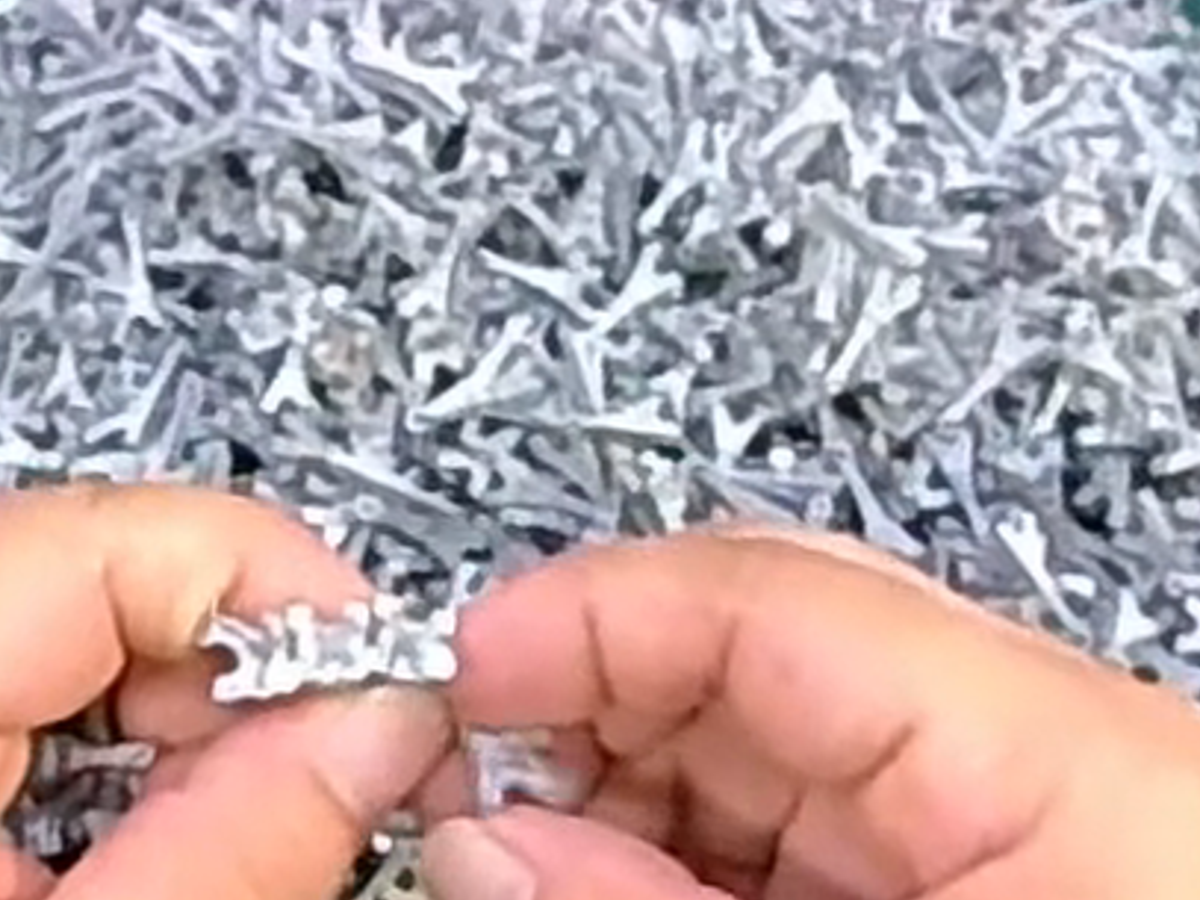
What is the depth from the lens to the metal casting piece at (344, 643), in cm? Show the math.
Opposite edges: (201, 643), (457, 615)
Physical span across the line of sight ≈ 2.7 cm
Span in the image = √((457 - 201)² + (643 - 615)²) = 258 px
Focal length ≈ 2290 px
Depth = focal length × physical span / span in the image = 2290 × 2.7 / 258 = 24.0 cm
